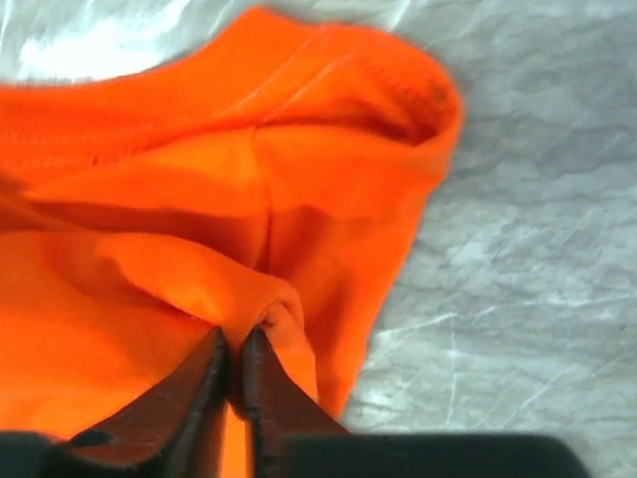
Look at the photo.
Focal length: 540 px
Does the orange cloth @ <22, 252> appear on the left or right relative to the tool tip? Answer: left
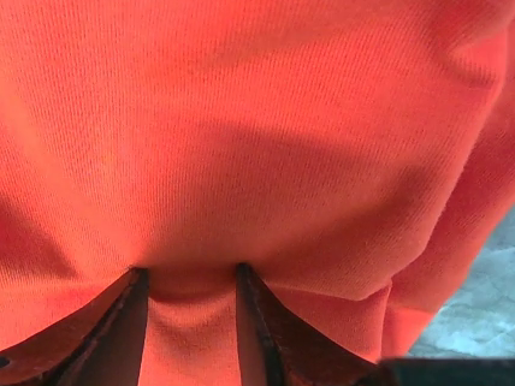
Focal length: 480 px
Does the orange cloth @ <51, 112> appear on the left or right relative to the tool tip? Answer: left
